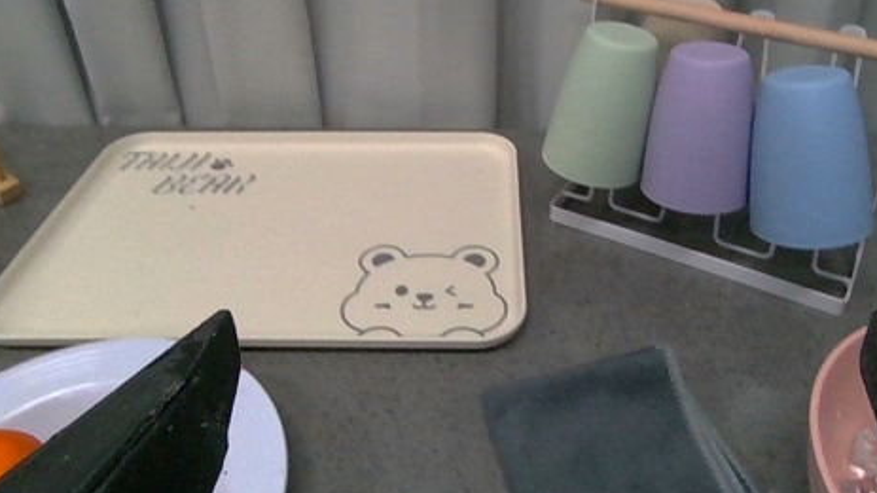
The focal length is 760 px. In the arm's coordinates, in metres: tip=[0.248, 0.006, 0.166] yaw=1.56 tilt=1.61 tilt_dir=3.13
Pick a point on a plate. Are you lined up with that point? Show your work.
Plate: pixel (247, 456)
Going straight down, the gripper lands: below the image
Error right in the image: about -0.134 m
Error up in the image: about 0.199 m
Image right, in the arm's axes = (cos(yaw), sin(yaw)) = (cos(1.56), sin(1.56)) = (0.011, 1.000)
Image up, in the arm's axes = (-sin(yaw), cos(yaw)) = (-1.000, 0.011)
Move = error right * image right + error up * image up = -0.134 * (0.011, 1.000) + 0.199 * (-1.000, 0.011) = (-0.200, -0.132) m
New position = tip + move = (0.248, 0.006) + (-0.200, -0.132) = (0.048, -0.126) m
Length of the move = sqrt((-0.200)^2 + (-0.132)^2) = 0.240 m
Lined up (within 0.02 m)? 0.240 >= 0.02, so no
